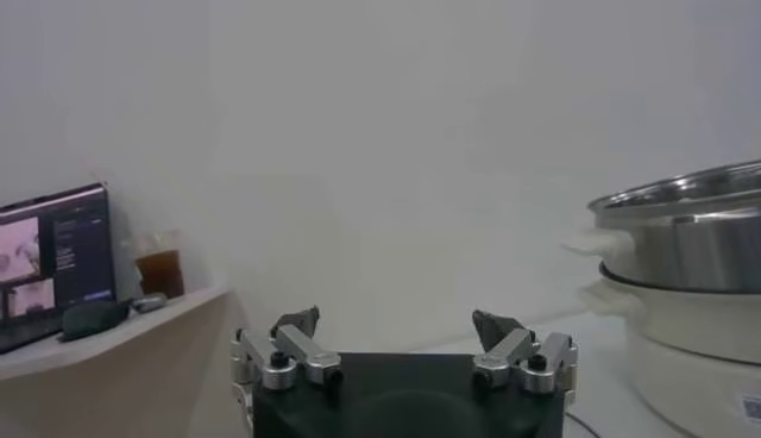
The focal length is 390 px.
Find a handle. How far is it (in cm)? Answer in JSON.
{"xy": [609, 301], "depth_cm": 38.3}
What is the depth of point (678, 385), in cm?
34.5
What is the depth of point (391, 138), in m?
0.741
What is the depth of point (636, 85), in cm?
69.1
